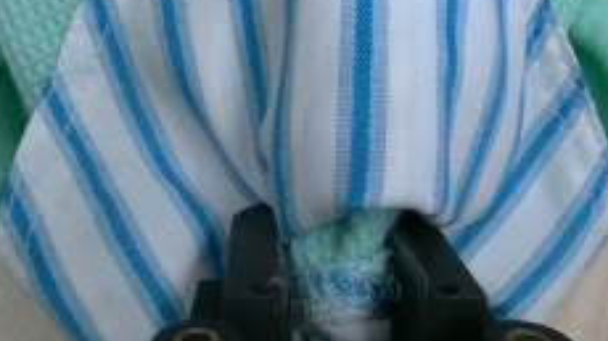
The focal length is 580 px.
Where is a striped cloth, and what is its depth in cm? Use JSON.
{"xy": [318, 64], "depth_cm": 7.9}
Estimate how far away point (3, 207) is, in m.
0.094
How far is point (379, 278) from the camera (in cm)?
8.8
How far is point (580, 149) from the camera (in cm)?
9.7
